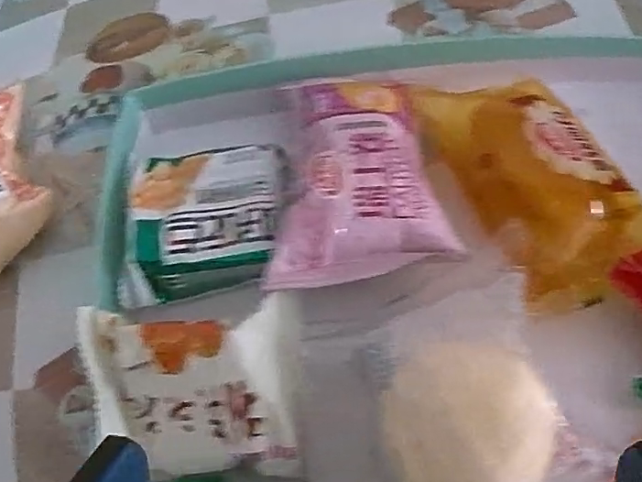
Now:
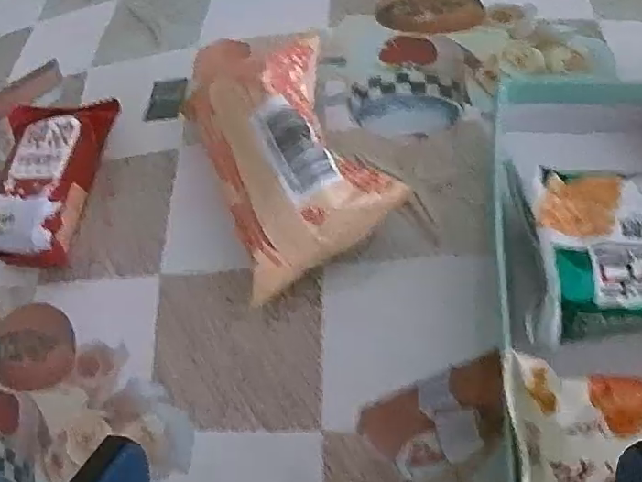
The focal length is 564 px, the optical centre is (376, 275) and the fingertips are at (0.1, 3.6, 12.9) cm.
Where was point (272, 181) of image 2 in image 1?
out of view
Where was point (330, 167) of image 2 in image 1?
out of view
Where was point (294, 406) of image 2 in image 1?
out of view
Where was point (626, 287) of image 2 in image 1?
[192, 245]
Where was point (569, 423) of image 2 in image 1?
[129, 363]
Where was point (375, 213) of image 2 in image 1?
[33, 215]
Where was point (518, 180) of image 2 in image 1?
[126, 172]
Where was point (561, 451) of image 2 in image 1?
[129, 388]
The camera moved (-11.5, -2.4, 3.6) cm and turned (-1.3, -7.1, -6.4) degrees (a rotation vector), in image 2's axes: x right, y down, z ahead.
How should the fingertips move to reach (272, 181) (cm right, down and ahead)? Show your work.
Same point in image 1: out of view, so can't triangulate
Depth ≈ 18.0 cm
Right of the camera = (x − centre x) × depth ÷ focal length = (272 − 376) × 18.0 ÷ 564 = -3.3 cm
Down from the camera = (y − centre y) × depth ÷ focal length = (181 − 275) × 18.0 ÷ 564 = -3.0 cm
Offset = (right, down, depth) − fingertips = (-3.3, -3.0, 18.0) − (0.1, 3.6, 12.9) = (-3.4, -6.6, 5.1) cm
Is that point where the fingertips would close? no
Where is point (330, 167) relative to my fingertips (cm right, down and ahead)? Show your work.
Same point in image 1: out of view, so can't triangulate
Depth ≈ 18.1 cm
Right of the camera = (x − centre x) × depth ÷ focal length = (330 − 376) × 18.1 ÷ 564 = -1.5 cm
Down from the camera = (y − centre y) × depth ÷ focal length = (167 − 275) × 18.1 ÷ 564 = -3.5 cm
Offset = (right, down, depth) − fingertips = (-1.5, -3.5, 18.1) − (0.1, 3.6, 12.9) = (-1.6, -7.1, 5.2) cm
Is that point where the fingertips would close? no
